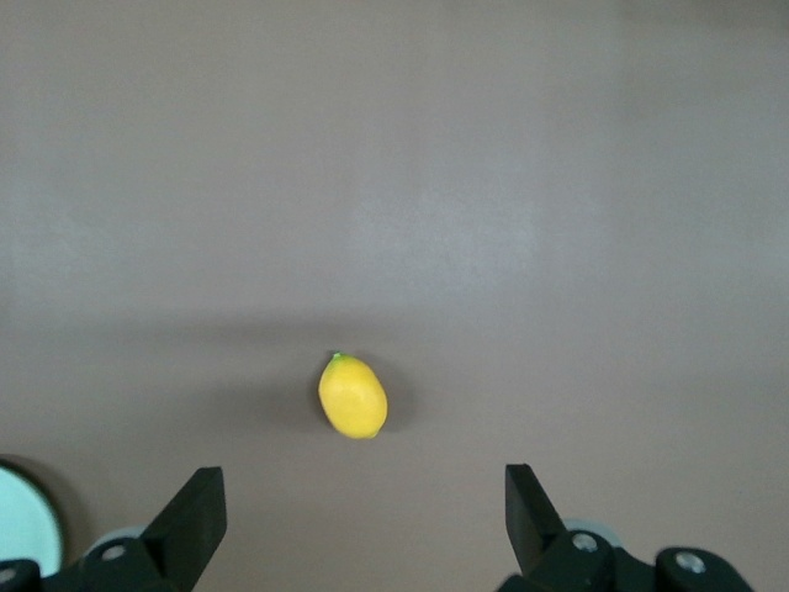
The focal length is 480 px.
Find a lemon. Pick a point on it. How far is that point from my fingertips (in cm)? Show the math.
Where the fingertips would meet: pixel (366, 471), depth ≈ 16.4 cm
Lemon: pixel (351, 394), depth ≈ 46.8 cm
Forward = object depth − fingertip depth = 46.8 − 16.4 = 30.4 cm
Right of the fingertips ≈ -3.4 cm
Down from the fingertips ≈ 3.4 cm
Straight-line distance = √(forward² + right² + down²) = √(30.4² + (-3.4)² + 3.4²) = 30.8 cm
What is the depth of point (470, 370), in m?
0.52
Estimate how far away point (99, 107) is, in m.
0.49
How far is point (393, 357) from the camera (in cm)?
51.3
